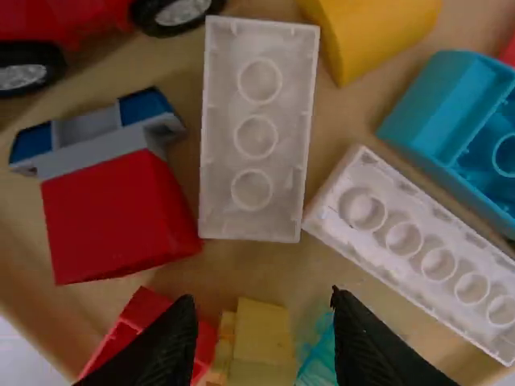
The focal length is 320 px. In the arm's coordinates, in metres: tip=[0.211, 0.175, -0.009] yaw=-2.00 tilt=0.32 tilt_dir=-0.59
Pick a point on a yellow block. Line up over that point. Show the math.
Yellow block: at (262, 331)
Going straight down, the gripper lands at: (262, 280)
Offset right in the picture ≈ -0.001 m
Offset up in the picture ≈ -0.009 m
Picture right, in the arm's axes = (cos(yaw), sin(yaw)) = (cos(-2.00), sin(-2.00)) = (-0.416, -0.909)
Picture up, in the arm's axes = (-sin(yaw), cos(yaw)) = (0.909, -0.416)
Move = offset right · picture right + offset up · picture up = -0.001 · (-0.416, -0.909) + (-0.009) · (0.909, -0.416) = (-0.008, 0.005) m
Goal = tip + move = (0.211, 0.175) + (-0.008, 0.005) = (0.203, 0.180) m
Distance to move = √((-0.008)² + 0.005²) = 0.009 m
Lined up before the move (within 0.02 m)? 0.009 < 0.02, so yes
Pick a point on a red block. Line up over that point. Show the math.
Red block: at (117, 213)
Going straight down, the gripper lands at: (262, 280)
Offset right in the picture ≈ -0.040 m
Offset up in the picture ≈ 0.031 m
Picture right, in the arm's axes = (cos(yaw), sin(yaw)) = (cos(-2.00), sin(-2.00)) = (-0.416, -0.909)
Picture up, in the arm's axes = (-sin(yaw), cos(yaw)) = (0.909, -0.416)
Move = offset right · picture right + offset up · picture up = -0.040 · (-0.416, -0.909) + 0.031 · (0.909, -0.416) = (0.045, 0.023) m
Goal = tip + move = (0.211, 0.175) + (0.045, 0.023) = (0.256, 0.198) m
Distance to move = √(0.045² + 0.023²) = 0.051 m
Lined up before the move (within 0.02 m)? 0.051 ≥ 0.02, so no
